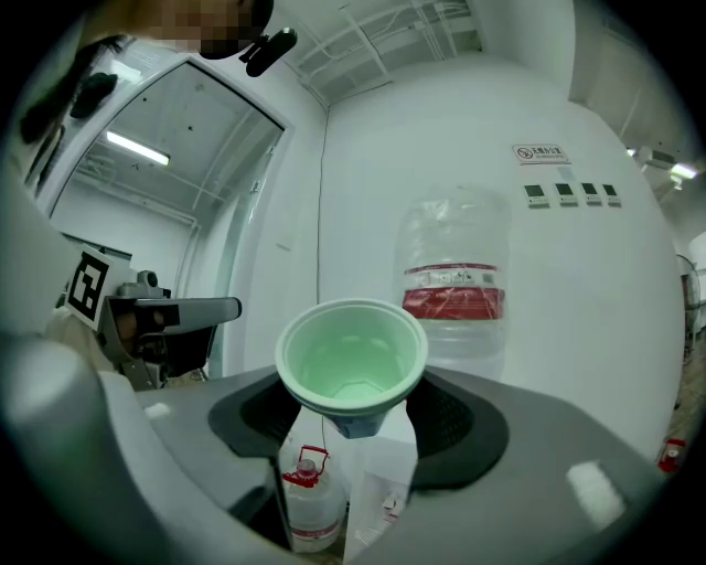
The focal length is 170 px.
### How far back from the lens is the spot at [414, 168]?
66.3 cm

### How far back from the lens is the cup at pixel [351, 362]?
11.5 cm

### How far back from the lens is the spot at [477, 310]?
25.0 cm

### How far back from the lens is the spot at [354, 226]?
74.7 cm

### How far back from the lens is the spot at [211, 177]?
220.0 cm

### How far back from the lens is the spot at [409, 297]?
32.7 cm

